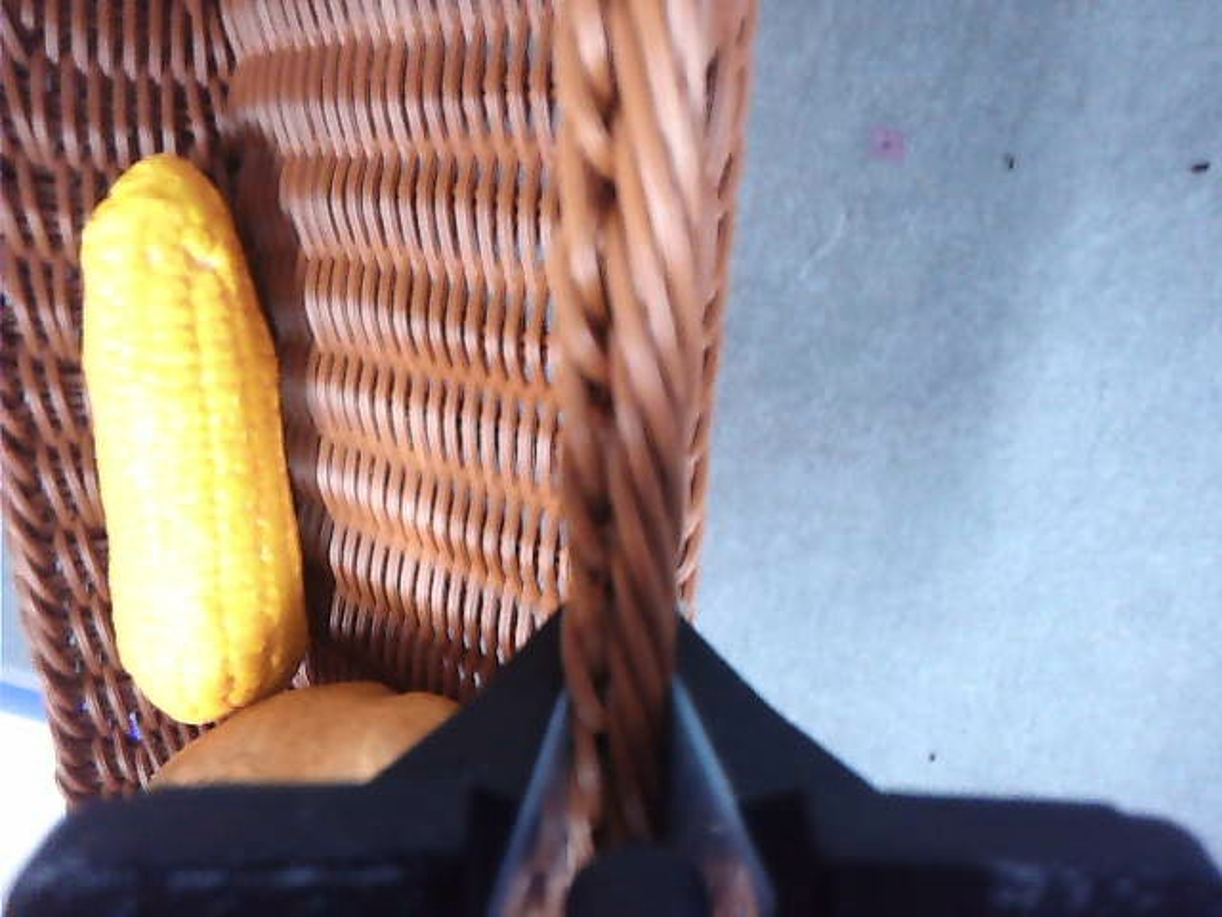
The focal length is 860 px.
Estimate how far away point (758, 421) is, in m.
0.302
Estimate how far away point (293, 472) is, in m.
0.228
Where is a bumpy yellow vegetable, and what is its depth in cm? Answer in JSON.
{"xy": [193, 430], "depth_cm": 20.1}
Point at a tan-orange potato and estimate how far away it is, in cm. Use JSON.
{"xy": [308, 734], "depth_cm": 19.0}
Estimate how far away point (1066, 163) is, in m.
0.265
